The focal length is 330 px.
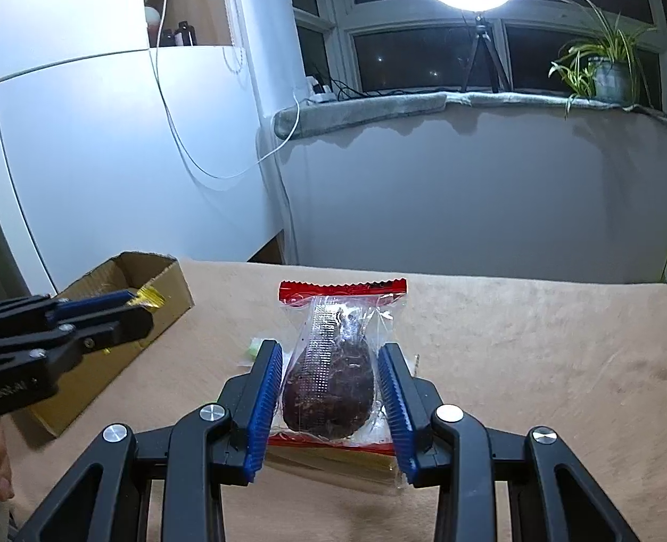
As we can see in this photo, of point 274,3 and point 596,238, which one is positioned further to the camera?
point 274,3

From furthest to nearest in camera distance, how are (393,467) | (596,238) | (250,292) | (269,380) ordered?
(596,238) > (250,292) > (393,467) > (269,380)

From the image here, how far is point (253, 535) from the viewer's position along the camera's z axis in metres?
0.14

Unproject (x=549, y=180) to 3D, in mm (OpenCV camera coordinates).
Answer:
(477, -198, 591)

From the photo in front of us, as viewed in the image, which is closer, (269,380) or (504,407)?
(269,380)

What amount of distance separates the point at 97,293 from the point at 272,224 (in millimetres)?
541

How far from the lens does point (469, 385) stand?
0.23 m

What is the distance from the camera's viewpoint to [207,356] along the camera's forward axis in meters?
0.30

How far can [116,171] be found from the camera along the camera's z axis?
42.7cm

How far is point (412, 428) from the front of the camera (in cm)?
7.4

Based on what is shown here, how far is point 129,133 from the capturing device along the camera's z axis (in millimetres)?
435

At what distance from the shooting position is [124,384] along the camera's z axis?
0.888 feet

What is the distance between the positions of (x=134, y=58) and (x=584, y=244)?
1.02 m

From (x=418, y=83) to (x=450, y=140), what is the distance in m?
0.83

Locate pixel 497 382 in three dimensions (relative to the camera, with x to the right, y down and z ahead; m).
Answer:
(0.128, 0.086, 0.222)

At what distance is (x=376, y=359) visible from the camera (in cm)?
10.7

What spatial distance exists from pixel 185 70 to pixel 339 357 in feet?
2.18
